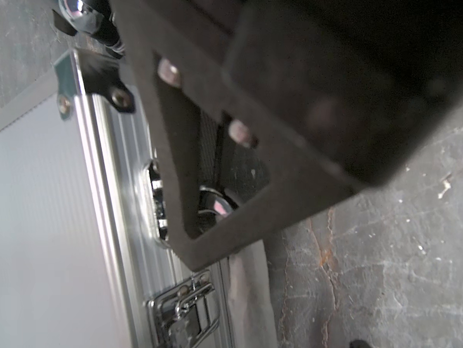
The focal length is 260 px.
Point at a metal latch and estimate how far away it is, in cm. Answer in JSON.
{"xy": [185, 310], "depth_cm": 11.0}
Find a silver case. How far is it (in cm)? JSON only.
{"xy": [71, 265], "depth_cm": 11.3}
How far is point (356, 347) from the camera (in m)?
0.088
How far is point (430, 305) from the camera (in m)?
0.125
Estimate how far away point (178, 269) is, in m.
0.112
